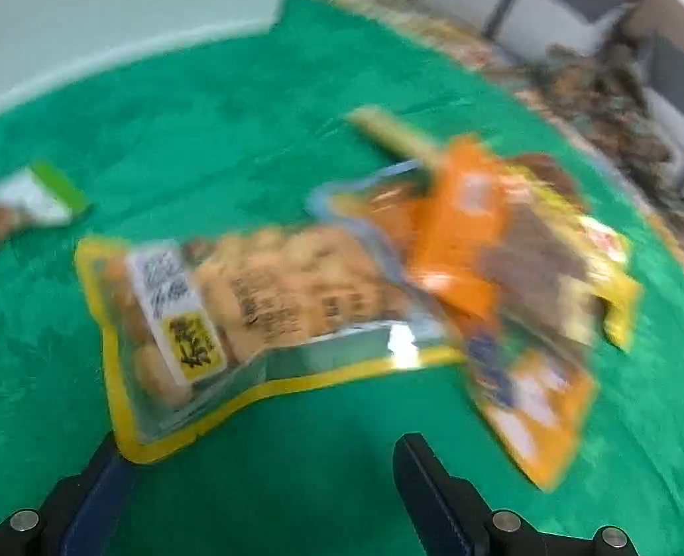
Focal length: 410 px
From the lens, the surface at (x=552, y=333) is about 197 millimeters away.
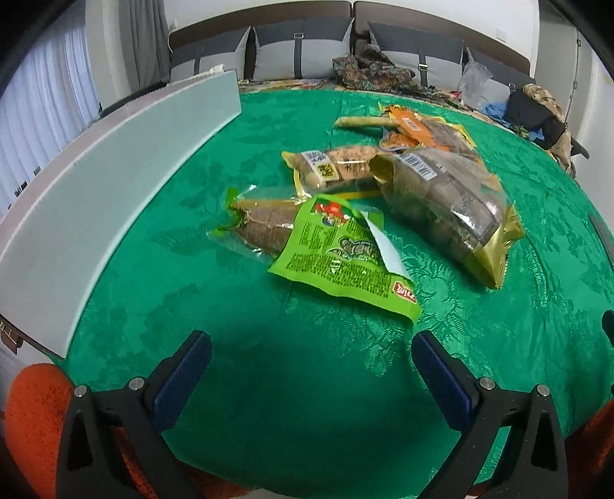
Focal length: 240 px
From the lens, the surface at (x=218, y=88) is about 290 millimeters away.
